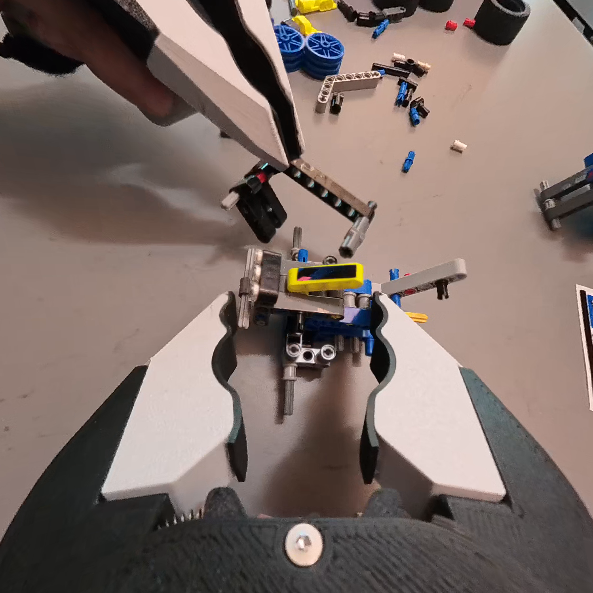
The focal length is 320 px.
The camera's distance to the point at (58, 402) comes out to 5.5 in.
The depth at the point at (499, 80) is 11.8 in.
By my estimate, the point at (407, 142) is 9.8 in from the camera.
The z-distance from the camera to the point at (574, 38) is 13.9 in.
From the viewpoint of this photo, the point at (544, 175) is 10.1 in away.
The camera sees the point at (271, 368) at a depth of 6.3 in.
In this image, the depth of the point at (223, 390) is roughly 3.2 in.
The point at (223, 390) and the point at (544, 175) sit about 11.8 in from each other.
